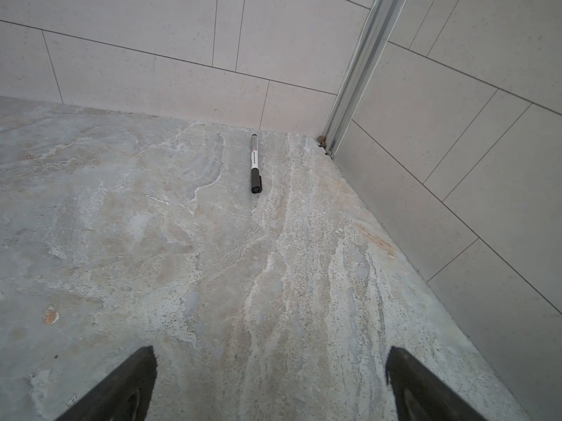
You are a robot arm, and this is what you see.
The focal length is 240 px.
What depth does the camera see the black marker pen located at 255,164 at? I need it in m. Leave out the unit. -> 0.331
Point 98,231 and point 230,133: which one is nearer to the camera? -> point 98,231
Tell me: point 272,50 or point 496,343, which is nearer the camera? -> point 496,343
How far is the black marker pen located at 255,164 away from point 272,50? I need it in m. Leave out the unit. -> 0.194
